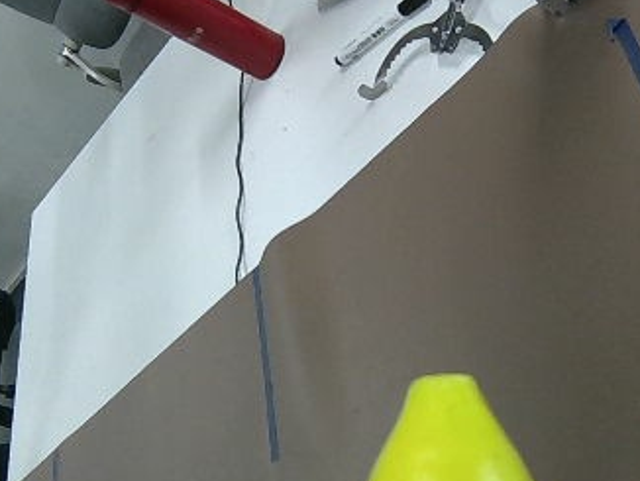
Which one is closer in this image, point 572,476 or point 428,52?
point 572,476

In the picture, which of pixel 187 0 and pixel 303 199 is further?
pixel 187 0

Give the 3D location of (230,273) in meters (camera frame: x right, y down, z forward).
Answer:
(-0.106, 0.040, 1.091)

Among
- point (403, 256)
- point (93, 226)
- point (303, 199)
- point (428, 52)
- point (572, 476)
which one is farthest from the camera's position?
point (93, 226)

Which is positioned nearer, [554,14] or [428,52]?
[554,14]

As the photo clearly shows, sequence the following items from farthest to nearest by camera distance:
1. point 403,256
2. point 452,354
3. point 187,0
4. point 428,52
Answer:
point 187,0 > point 428,52 > point 403,256 > point 452,354

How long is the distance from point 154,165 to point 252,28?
32.7 centimetres

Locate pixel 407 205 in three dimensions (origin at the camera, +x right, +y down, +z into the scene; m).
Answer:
(0.067, -0.027, 0.695)

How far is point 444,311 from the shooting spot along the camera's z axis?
0.62 m

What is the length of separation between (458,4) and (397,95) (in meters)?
0.11

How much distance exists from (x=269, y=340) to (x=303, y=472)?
135 millimetres

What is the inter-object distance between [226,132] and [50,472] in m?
0.48

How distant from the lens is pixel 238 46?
1130mm

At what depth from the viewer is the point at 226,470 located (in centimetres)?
78.0

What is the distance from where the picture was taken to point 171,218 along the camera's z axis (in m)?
1.27

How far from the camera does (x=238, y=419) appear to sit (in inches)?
31.11

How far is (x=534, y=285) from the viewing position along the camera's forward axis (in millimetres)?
565

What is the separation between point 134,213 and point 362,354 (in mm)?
776

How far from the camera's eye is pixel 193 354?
89.0 centimetres

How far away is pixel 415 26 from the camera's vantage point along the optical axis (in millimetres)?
949

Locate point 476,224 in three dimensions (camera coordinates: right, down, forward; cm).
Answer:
(10.9, -1.1, 62.8)

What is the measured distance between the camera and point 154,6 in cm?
106.9

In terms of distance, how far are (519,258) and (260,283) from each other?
1.012 ft
